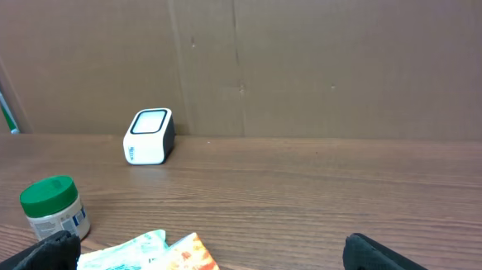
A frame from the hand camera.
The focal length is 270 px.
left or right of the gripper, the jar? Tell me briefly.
To reach the jar, the hand has to go left.

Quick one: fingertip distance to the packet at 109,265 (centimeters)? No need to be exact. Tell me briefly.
From the end effector fingertips to the packet at 109,265 it is 25cm.

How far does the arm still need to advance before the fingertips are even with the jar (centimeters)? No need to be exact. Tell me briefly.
The gripper's remaining advance to be level with the jar is 21cm.

